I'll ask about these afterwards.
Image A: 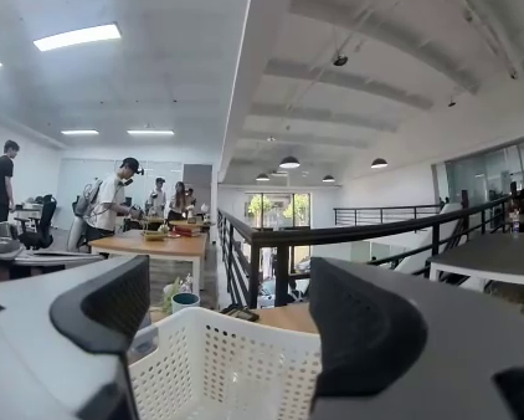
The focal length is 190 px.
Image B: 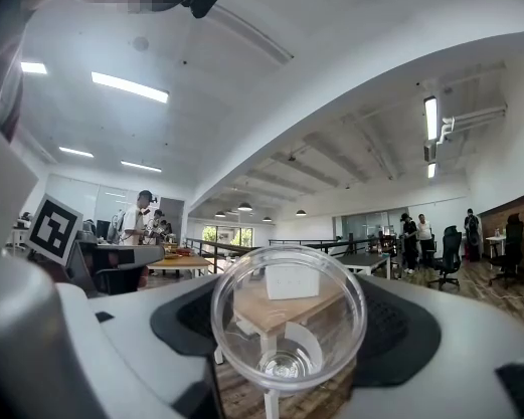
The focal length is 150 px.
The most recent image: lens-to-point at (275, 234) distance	8.5 m
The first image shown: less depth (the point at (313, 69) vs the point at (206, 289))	the point at (206, 289)
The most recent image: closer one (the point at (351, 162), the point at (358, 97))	the point at (358, 97)
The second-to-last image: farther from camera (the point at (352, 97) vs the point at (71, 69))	the point at (352, 97)
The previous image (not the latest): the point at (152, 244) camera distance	1.6 m
